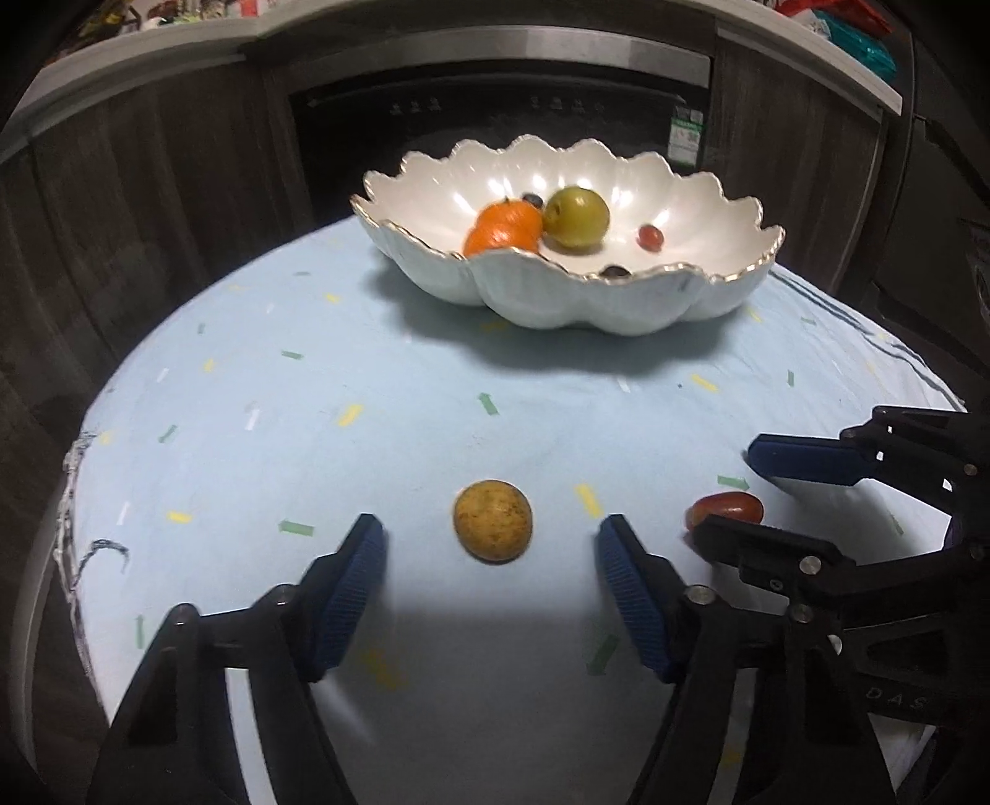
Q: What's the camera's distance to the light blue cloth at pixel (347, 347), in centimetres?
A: About 19.9 centimetres
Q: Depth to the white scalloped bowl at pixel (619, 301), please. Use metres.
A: About 0.139 metres
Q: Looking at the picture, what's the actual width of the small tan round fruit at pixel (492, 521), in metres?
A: About 0.026 metres
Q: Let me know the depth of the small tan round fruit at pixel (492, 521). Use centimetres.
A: About 11.3 centimetres
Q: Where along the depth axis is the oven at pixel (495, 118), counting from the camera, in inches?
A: About 14.9 inches
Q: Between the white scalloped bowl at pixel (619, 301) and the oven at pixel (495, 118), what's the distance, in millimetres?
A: About 425 millimetres
